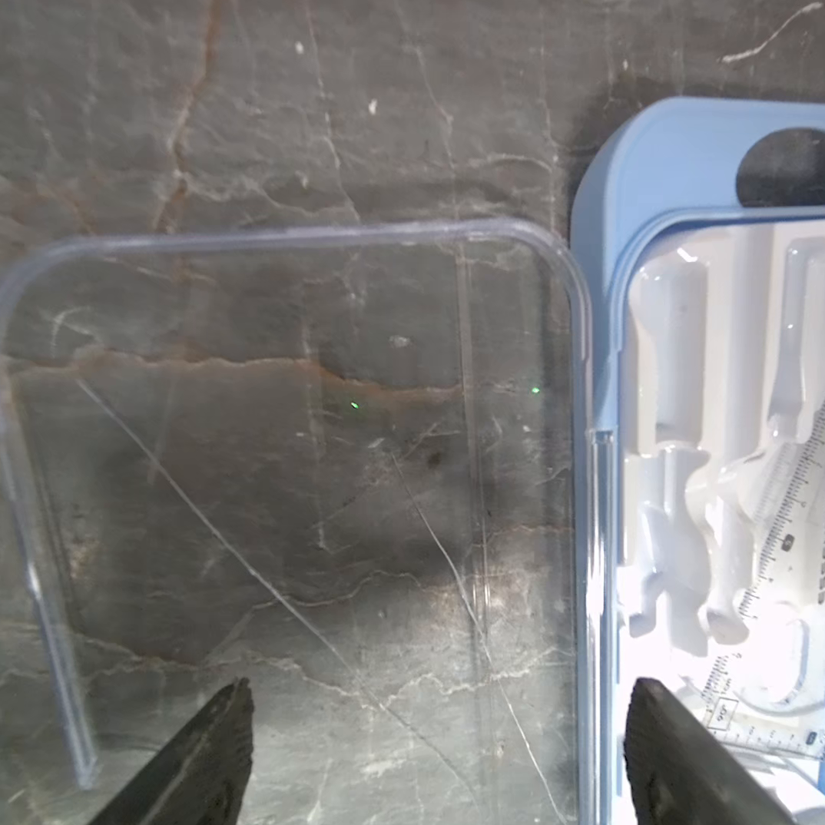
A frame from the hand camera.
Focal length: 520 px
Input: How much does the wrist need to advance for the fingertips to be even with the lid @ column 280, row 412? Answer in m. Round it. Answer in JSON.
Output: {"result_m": 0.03}
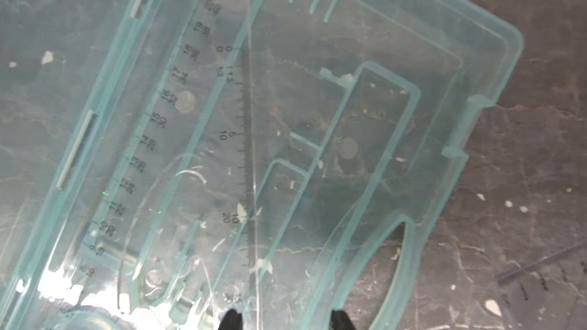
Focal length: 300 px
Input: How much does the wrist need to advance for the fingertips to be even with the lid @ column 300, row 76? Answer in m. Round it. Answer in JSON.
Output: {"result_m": 0.07}
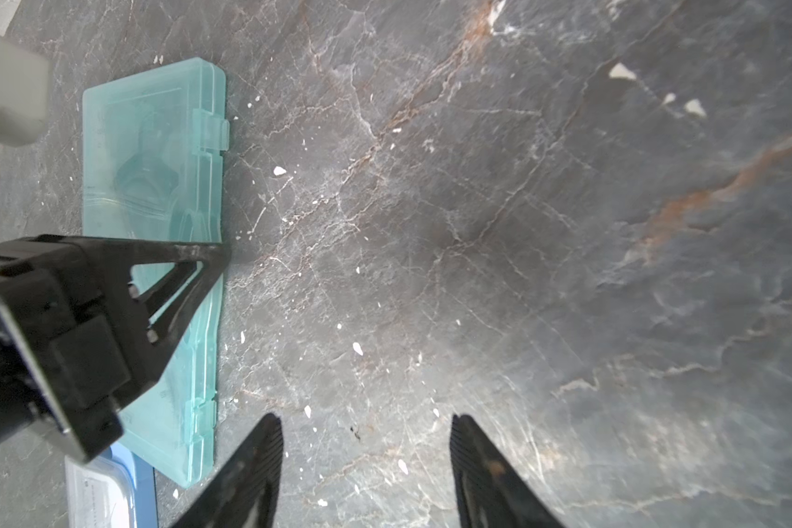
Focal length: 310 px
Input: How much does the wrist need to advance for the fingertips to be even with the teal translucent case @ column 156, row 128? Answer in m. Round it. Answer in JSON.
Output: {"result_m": 0.17}
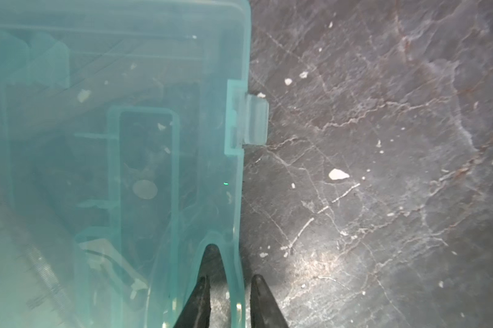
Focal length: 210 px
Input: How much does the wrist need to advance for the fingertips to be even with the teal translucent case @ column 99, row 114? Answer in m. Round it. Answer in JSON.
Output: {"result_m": 0.03}
